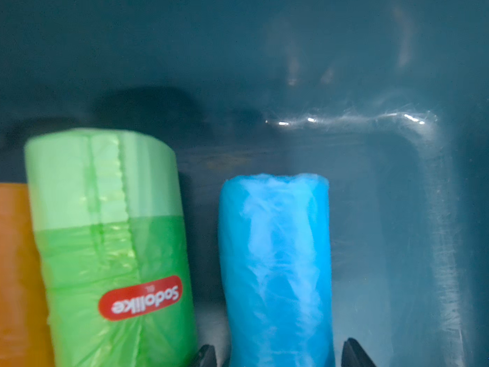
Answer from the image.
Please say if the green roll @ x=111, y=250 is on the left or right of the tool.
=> Going by the photo, left.
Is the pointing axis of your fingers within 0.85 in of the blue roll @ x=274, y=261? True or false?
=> false
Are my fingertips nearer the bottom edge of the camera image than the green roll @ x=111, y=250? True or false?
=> True.
